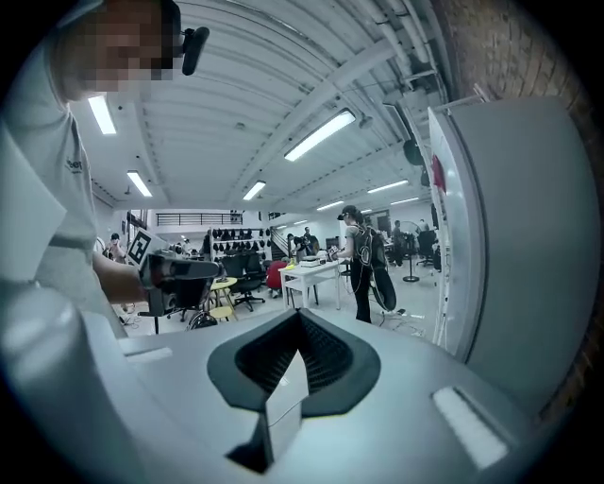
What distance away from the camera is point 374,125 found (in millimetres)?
1782

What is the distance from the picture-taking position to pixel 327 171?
3430 mm

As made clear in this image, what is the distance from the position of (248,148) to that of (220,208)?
9.023 feet

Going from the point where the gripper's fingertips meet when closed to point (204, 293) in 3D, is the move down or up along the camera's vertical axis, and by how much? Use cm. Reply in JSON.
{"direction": "down", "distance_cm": 5.1}

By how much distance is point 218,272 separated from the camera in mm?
229

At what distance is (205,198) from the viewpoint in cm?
402.3

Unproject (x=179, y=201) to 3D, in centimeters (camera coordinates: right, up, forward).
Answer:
(-391.6, 126.1, 376.2)

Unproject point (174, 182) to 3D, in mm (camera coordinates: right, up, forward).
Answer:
(-3120, 1428, 2716)

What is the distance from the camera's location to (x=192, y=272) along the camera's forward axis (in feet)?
0.68

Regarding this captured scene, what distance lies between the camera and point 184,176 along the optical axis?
8.532 feet

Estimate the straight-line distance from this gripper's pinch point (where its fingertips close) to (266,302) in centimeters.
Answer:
302.3

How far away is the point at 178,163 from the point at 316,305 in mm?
3838

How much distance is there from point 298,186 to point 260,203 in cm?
136.3

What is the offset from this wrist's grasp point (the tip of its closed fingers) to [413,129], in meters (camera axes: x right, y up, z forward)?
(0.763, 0.794, 0.546)

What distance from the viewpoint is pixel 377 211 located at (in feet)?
14.40

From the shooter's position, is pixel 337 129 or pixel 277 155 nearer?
pixel 337 129

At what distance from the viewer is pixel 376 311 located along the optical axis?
6.346ft

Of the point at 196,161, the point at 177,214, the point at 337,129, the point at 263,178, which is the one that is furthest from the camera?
the point at 177,214

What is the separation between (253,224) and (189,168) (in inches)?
102.68

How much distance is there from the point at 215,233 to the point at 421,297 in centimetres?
528.4

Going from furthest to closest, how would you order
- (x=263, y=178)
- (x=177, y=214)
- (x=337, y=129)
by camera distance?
(x=177, y=214)
(x=263, y=178)
(x=337, y=129)

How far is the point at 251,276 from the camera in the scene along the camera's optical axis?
11.268 feet

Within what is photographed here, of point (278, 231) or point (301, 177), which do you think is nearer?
point (301, 177)

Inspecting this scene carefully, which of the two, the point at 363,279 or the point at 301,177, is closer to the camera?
the point at 363,279

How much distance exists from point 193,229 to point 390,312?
5.89 metres

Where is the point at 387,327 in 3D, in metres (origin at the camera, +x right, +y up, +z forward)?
(1.109, -1.105, 1.486)

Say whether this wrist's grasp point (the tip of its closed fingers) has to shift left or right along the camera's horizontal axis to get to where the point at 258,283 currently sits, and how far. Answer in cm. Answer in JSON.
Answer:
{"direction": "left", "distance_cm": 84.0}
